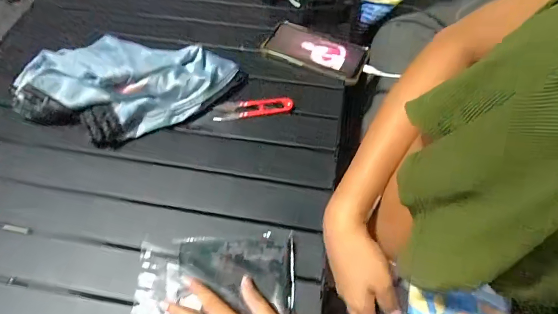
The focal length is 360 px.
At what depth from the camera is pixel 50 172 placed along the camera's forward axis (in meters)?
0.483

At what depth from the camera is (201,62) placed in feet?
1.807

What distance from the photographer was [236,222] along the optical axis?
444 mm

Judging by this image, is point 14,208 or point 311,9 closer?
point 14,208

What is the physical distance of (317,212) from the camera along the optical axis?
17.69 inches

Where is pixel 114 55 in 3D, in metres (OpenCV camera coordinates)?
(-0.234, -0.145, 0.509)

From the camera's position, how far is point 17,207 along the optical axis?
1.497ft

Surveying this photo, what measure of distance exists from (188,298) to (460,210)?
27.9 centimetres

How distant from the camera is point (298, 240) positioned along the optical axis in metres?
0.430

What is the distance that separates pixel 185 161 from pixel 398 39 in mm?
490

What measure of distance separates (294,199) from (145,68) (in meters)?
0.277

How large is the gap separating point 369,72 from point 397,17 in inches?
7.68

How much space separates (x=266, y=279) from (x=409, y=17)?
558 millimetres

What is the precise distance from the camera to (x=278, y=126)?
20.49 inches

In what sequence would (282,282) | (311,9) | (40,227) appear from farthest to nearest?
(311,9), (40,227), (282,282)

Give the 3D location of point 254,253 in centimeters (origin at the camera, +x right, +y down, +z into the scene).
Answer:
(-2.7, 10.9, 40.4)

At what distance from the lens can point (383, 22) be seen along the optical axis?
697 mm

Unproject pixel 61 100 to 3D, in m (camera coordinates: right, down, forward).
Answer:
(-0.301, -0.078, 0.494)

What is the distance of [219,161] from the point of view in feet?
1.603

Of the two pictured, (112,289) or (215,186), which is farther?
(215,186)

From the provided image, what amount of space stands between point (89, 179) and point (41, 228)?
79 millimetres

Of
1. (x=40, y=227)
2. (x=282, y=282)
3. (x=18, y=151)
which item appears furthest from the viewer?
(x=18, y=151)

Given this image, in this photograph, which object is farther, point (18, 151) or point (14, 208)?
point (18, 151)
